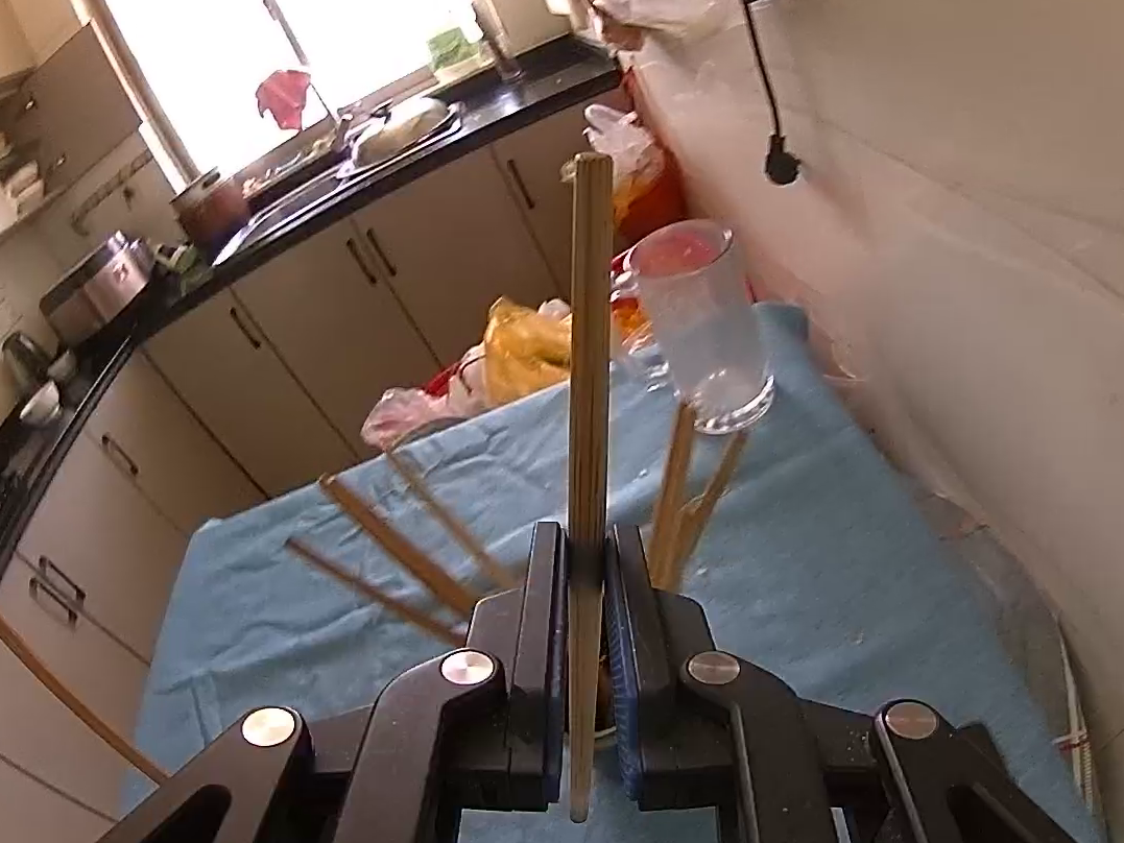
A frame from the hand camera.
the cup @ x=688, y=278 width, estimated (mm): 75
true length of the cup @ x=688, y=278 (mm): 168
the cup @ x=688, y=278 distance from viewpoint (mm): 424
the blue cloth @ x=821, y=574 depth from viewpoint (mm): 374
